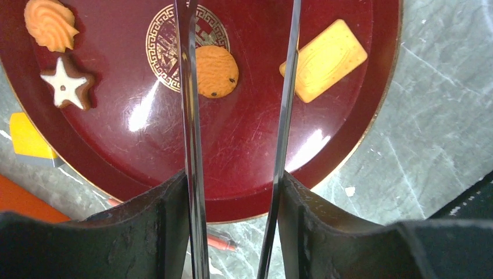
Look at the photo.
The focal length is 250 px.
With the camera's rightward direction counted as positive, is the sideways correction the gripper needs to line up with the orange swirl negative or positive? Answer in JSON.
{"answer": "negative"}

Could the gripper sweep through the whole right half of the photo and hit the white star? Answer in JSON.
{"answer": "no"}

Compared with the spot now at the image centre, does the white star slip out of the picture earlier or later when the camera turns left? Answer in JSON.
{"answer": "later"}

